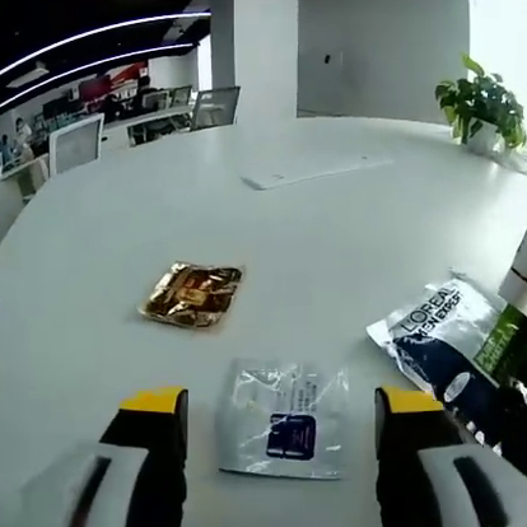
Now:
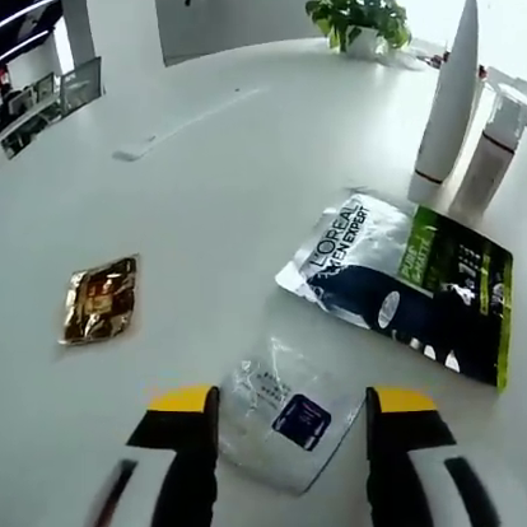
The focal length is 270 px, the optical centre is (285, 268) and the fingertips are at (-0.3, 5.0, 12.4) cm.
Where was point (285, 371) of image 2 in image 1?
[334, 398]
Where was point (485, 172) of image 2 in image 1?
out of view
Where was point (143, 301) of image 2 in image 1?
[235, 307]
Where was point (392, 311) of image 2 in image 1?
[459, 389]
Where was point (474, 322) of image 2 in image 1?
out of view
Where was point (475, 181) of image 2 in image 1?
out of view
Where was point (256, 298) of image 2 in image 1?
[343, 341]
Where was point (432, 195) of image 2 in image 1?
[521, 295]
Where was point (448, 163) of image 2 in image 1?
out of view
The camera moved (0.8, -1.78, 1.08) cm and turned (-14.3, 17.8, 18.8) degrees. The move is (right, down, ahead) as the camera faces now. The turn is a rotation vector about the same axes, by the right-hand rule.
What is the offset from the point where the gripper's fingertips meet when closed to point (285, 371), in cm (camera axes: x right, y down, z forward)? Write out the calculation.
In image 1: (334, 398)
Lens distortion: too large to triangulate
Depth ≈ 12.8 cm
Right of the camera ≈ 0.0 cm
Down from the camera ≈ 5.2 cm
Offset = (right, down, depth) − fingertips = (0.0, 5.2, 12.8) − (-0.3, 5.0, 12.4) = (0.3, 0.2, 0.4) cm
Would closing now pinch that exact spot? yes
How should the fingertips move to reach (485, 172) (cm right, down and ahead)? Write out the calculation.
In image 1: out of view, so can't triangulate
Depth ≈ 14.6 cm
Right of the camera ≈ 14.6 cm
Down from the camera ≈ -7.0 cm
Offset = (right, down, depth) − fingertips = (14.6, -7.0, 14.6) − (-0.3, 5.0, 12.4) = (14.9, -12.0, 2.2) cm
Would closing now pinch that exact spot? no
